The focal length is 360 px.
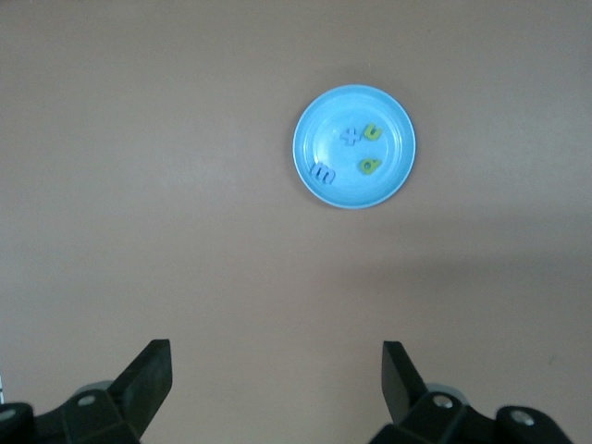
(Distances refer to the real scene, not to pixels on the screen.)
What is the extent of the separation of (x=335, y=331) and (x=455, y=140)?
1.282 feet

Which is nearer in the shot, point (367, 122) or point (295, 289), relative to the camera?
point (367, 122)

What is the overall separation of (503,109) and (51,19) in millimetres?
793

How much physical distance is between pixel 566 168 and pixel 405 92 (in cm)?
29.5

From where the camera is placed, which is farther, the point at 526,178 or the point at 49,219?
the point at 49,219

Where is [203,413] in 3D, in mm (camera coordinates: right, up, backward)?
(-183, -358, -681)

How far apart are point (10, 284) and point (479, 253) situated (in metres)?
0.870

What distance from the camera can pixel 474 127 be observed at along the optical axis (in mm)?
593

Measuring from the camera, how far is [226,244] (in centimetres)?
64.4

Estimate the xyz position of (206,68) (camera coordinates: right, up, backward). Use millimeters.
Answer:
(-159, 271, -616)

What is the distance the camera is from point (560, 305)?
0.612 metres

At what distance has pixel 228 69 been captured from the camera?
2.012ft

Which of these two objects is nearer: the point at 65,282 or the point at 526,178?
the point at 526,178

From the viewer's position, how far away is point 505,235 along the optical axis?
23.91 inches

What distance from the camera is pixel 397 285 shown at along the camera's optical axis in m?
0.629

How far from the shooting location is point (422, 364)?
640 mm

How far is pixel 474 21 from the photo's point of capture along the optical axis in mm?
577

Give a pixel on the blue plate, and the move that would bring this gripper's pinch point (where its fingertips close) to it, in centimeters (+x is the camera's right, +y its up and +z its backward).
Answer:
[313, 117], offset (3.4, 24.4, -43.2)
